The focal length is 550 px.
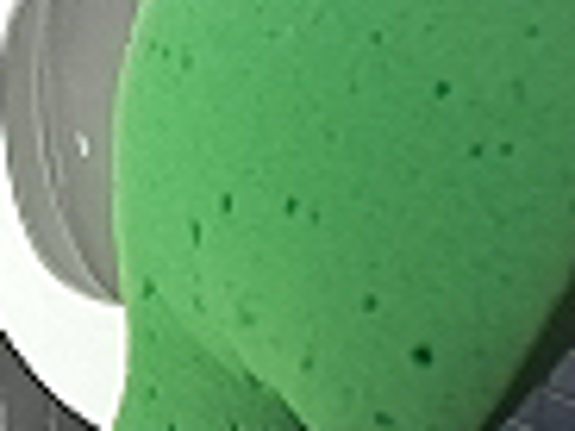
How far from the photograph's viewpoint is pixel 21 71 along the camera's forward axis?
1.369 feet

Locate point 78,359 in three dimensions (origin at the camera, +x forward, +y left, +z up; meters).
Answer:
(0.377, 0.146, -0.100)

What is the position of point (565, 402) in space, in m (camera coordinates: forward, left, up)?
(0.582, -0.285, -0.192)

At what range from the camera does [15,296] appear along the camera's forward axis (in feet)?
1.414

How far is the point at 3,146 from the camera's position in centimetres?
41.6

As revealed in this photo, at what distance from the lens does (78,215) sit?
46.3 cm

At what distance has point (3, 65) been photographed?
0.397m

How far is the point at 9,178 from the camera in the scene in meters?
0.419

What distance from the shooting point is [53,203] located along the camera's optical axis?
449 millimetres

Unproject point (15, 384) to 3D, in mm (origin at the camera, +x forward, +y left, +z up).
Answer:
(858, 434, -269)

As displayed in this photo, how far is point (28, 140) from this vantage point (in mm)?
435

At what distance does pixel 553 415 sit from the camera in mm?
593
